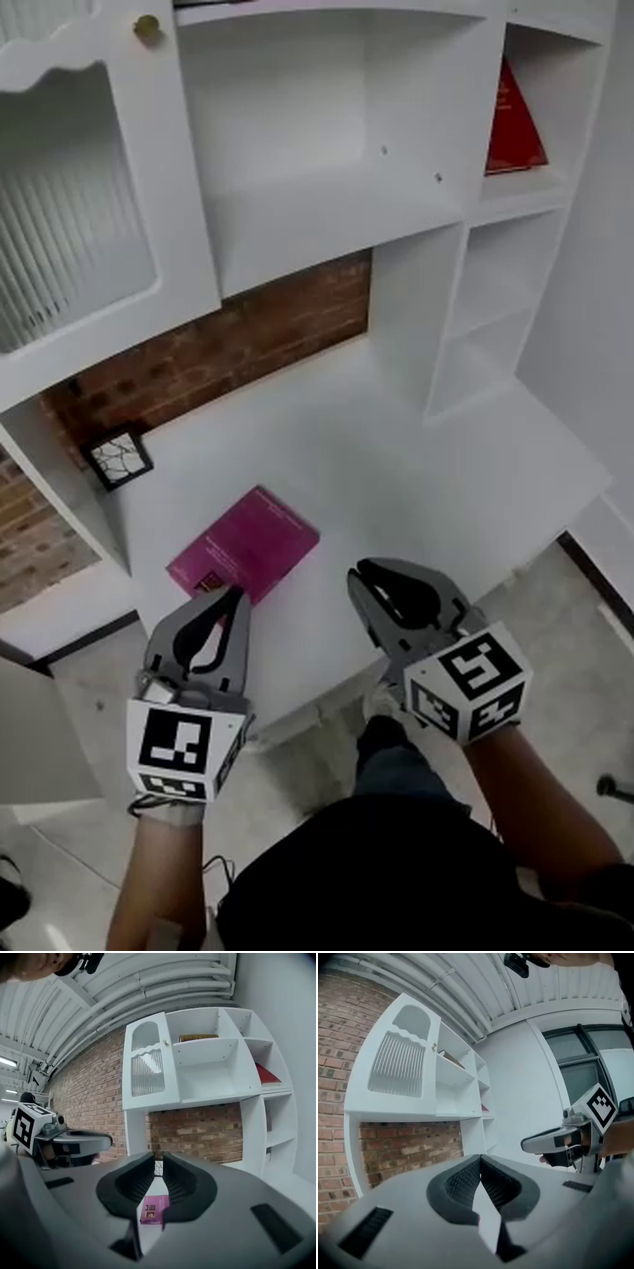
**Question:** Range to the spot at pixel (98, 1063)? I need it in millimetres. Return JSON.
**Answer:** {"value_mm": 1043}

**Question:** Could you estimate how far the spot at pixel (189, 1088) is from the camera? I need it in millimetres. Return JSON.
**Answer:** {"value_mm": 634}

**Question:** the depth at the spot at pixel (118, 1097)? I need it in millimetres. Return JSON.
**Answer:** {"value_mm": 889}

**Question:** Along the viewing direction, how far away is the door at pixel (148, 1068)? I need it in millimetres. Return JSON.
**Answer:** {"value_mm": 464}

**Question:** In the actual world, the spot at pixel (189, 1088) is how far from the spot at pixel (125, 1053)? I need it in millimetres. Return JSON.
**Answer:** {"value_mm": 493}

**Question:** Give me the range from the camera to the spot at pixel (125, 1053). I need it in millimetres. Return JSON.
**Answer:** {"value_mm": 508}

